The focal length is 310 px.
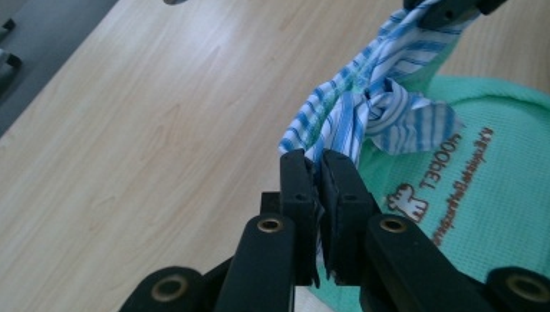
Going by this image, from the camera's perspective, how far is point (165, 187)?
25.6cm

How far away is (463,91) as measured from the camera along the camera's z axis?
8.54 inches

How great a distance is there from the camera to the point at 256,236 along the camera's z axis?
68 mm

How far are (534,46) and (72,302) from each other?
0.389m

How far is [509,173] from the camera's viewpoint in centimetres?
18.8

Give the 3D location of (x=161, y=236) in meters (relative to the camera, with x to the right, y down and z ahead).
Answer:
(-0.087, 0.062, 0.239)

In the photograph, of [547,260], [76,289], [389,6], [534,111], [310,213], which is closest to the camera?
[310,213]

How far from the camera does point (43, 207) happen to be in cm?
28.4

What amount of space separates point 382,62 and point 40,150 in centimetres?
34.4

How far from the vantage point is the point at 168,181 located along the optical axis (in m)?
0.258

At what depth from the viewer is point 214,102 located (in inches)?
11.03

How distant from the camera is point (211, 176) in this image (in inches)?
9.79

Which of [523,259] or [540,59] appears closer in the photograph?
[523,259]

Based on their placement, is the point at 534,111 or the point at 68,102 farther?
the point at 68,102

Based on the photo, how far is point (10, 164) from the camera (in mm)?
321

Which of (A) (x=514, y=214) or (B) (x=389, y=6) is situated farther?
(B) (x=389, y=6)

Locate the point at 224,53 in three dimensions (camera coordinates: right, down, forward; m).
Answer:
(-0.048, -0.098, 0.303)

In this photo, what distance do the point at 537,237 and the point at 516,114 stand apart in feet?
0.260

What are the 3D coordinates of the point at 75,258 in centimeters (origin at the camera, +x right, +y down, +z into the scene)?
(-16.1, 8.3, 25.2)

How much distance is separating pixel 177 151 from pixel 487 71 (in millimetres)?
249

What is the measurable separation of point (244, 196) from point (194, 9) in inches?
9.13

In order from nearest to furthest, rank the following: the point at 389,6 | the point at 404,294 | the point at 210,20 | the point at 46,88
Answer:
the point at 404,294, the point at 389,6, the point at 210,20, the point at 46,88

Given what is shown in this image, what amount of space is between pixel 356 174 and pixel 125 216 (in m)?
0.227
